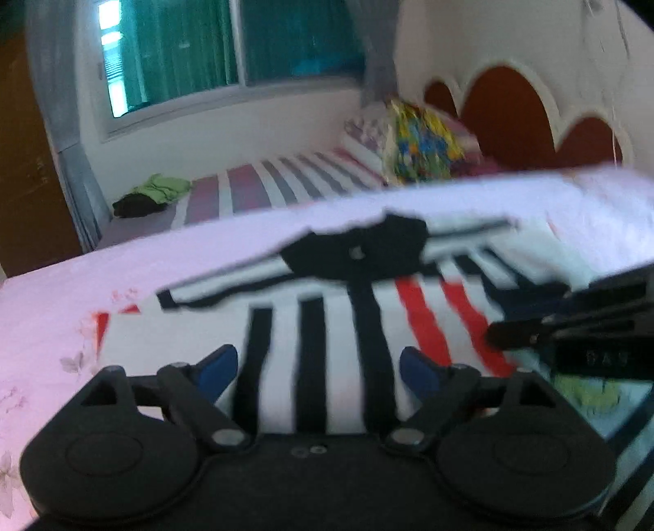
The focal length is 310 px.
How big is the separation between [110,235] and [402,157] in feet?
4.279

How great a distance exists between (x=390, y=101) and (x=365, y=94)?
0.387 metres

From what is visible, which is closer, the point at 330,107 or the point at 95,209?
the point at 95,209

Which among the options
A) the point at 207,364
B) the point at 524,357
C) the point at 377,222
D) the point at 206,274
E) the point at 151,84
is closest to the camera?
the point at 207,364

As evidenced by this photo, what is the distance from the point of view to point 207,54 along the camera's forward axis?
1.290 meters

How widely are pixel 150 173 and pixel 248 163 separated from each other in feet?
1.901

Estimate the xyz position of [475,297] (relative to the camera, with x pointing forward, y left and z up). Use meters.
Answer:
(0.208, -0.117, -0.014)

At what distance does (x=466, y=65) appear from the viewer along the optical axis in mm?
1265

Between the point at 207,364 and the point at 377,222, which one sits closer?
the point at 207,364

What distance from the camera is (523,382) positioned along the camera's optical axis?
0.076 metres

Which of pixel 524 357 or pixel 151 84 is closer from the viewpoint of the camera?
pixel 524 357

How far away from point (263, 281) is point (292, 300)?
48mm

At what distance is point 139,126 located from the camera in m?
1.312

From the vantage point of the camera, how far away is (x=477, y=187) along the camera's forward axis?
1.413ft

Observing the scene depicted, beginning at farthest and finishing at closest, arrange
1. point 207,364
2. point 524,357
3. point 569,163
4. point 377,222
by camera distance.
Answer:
point 569,163, point 377,222, point 524,357, point 207,364

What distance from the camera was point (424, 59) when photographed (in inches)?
60.12

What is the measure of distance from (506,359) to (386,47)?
1.956m

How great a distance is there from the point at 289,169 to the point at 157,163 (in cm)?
76.8

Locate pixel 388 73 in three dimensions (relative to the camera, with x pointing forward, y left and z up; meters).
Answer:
(1.525, -0.419, 1.260)

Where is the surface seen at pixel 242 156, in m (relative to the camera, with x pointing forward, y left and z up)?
(1.604, 0.447, 0.699)

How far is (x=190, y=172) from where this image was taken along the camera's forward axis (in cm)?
154.2

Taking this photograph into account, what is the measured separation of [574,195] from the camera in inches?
16.01

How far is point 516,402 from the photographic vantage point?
0.221 ft
